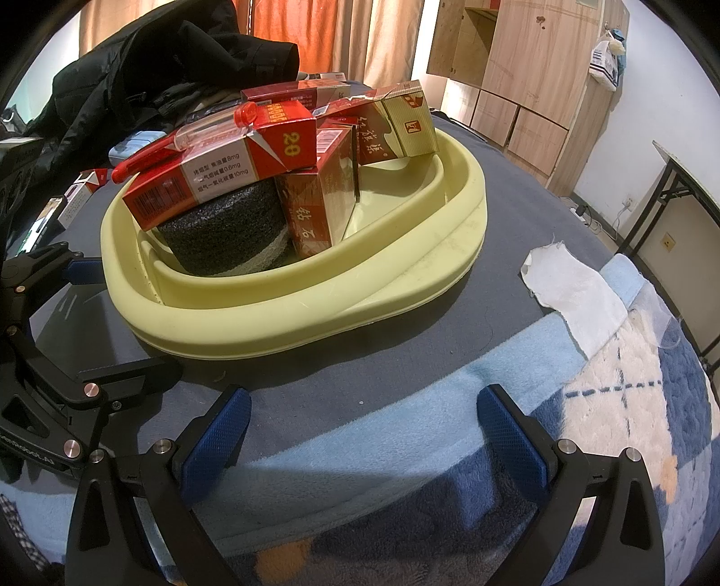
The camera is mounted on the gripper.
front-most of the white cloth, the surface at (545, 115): white cloth
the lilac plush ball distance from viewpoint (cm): no lilac plush ball in this image
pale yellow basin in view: true
